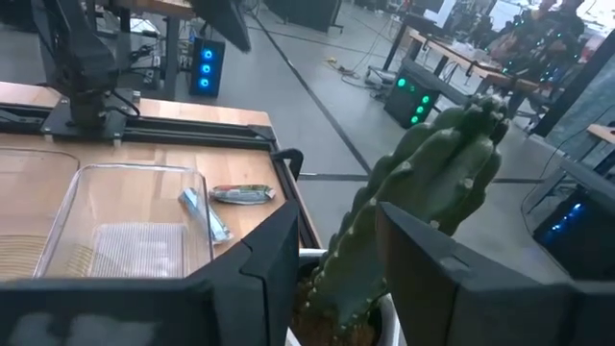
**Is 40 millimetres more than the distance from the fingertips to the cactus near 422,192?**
no

